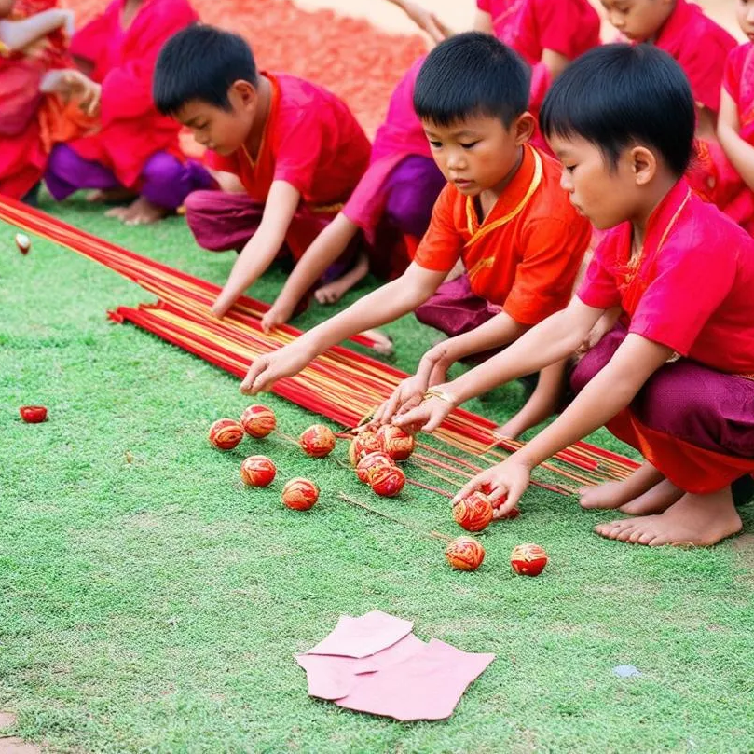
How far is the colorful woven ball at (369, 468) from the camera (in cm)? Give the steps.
Edges: (357, 477), (386, 455)
Real size ~ 9.0 cm
Apparent size = sqrt((386 - 357)**2 + (477 - 455)**2) = 36 px
Focal length ~ 1410 px
Distance = focal length * real size / apparent size = 1410 * 9.0 / 36 = 352.5 cm
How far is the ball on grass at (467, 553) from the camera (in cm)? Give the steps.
Edges: (444, 553), (485, 553)
Real size ~ 8.6 cm
Apparent size = 485 - 444 = 41 px
Distance = focal length * real size / apparent size = 1410 * 8.6 / 41 = 295.8 cm
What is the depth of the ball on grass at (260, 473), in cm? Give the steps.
Edges: (239, 471), (276, 471)
Real size ~ 8.9 cm
Apparent size = 276 - 239 = 37 px
Distance = focal length * real size / apparent size = 1410 * 8.9 / 37 = 339.2 cm
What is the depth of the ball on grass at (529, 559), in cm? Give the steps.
Edges: (509, 559), (548, 559)
Real size ~ 8.2 cm
Apparent size = 548 - 509 = 39 px
Distance = focal length * real size / apparent size = 1410 * 8.2 / 39 = 296.5 cm
